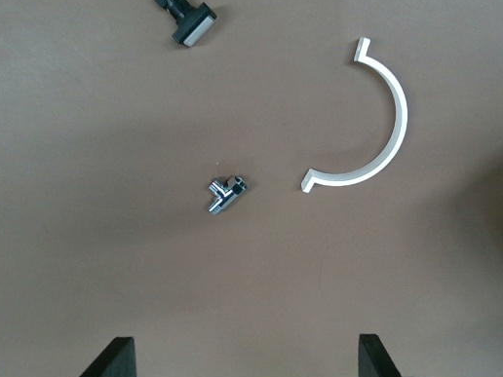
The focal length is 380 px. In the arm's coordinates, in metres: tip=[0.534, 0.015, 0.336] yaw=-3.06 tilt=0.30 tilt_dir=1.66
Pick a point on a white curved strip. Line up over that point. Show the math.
White curved strip: pixel (314, 177)
Going straight down, the gripper lands at: (263, 147)
Gap right in the picture ≈ 0.063 m
Gap up in the picture ≈ -0.036 m
Picture right, in the arm's axes = (cos(yaw), sin(yaw)) = (cos(-3.06), sin(-3.06)) = (-0.997, -0.082)
Picture up, in the arm's axes = (-sin(yaw), cos(yaw)) = (0.082, -0.997)
Move = gap right × picture right + gap up × picture up = 0.063 × (-0.997, -0.082) + (-0.036) × (0.082, -0.997) = (-0.066, 0.031) m
New position = tip + move = (0.534, 0.015) + (-0.066, 0.031) = (0.468, 0.046) m
Length of the move = √((-0.066)² + 0.031²) = 0.073 m
Lined up already (within 0.02 m)? 0.073 ≥ 0.02, so no
